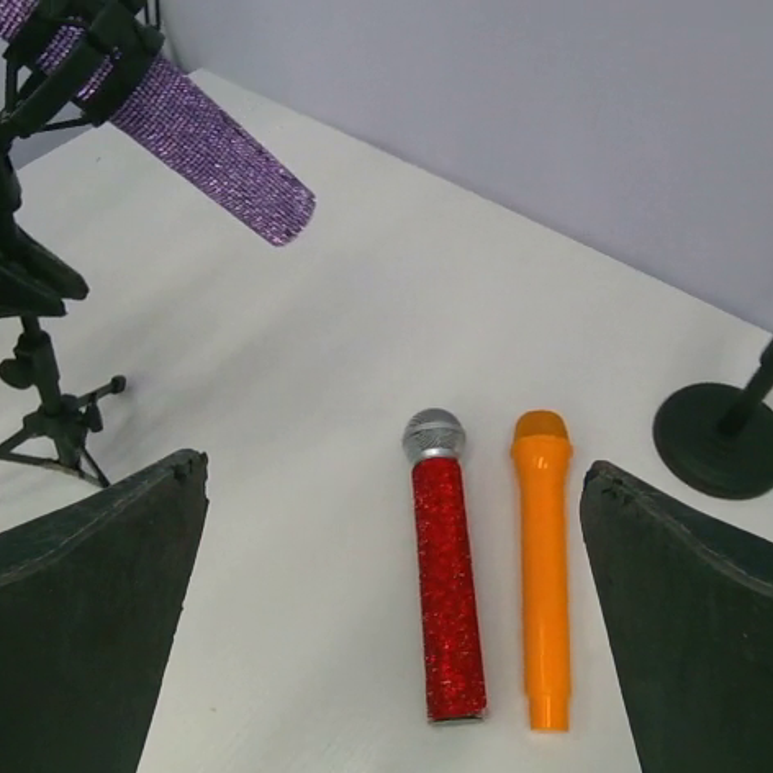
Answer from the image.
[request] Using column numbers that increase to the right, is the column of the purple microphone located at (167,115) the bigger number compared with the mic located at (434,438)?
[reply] no
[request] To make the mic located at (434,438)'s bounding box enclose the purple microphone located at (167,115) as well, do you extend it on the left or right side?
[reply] left
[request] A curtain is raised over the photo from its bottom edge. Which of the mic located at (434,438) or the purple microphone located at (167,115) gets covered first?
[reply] the mic
